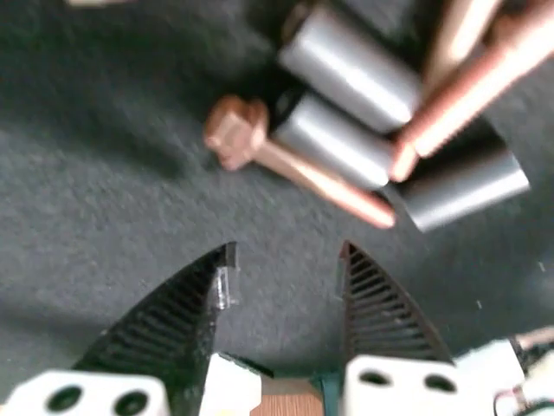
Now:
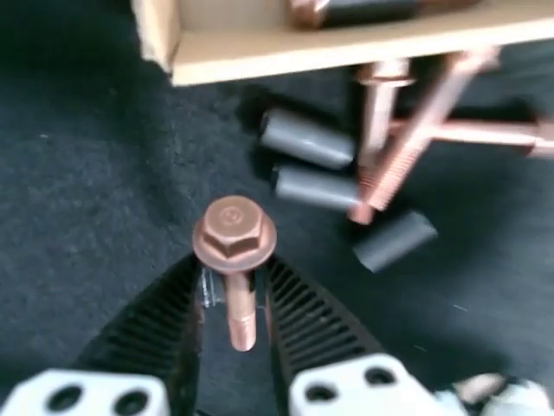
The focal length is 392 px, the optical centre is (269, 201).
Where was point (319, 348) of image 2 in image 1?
on the gripper
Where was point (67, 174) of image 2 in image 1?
[14, 122]
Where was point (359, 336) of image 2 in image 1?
on the gripper
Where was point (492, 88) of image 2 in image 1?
out of view
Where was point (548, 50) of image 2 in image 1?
out of view
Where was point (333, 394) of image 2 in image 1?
on the gripper
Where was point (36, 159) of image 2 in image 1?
out of view
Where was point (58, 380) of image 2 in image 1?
on the gripper
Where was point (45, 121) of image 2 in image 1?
out of view
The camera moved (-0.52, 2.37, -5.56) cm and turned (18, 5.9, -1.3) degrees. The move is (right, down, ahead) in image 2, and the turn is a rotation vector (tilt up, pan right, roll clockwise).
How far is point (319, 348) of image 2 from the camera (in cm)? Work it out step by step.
In image 1: it moves with the camera, so can't triangulate
Depth by eye ≈ 8.6 cm
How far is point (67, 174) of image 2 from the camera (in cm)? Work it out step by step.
In image 1: (14, 122)
Lens distortion: small
With the camera's turn undone = (14, 122) rotated by (-18, -5.9, 1.3) degrees = (-42, 239)
Shift in x = -42 - 67 = -109 px
Pixels from centre = -42 - 269 = -311 px
Depth = (focal length · move right - pixels from centre · move ahead) / shift = (392 · (-0.52) - (-311) · (-5.56)) / (-109) = (-203.84 - 1729.16) / (-109) = -1933 / (-109) = 17.7 cm
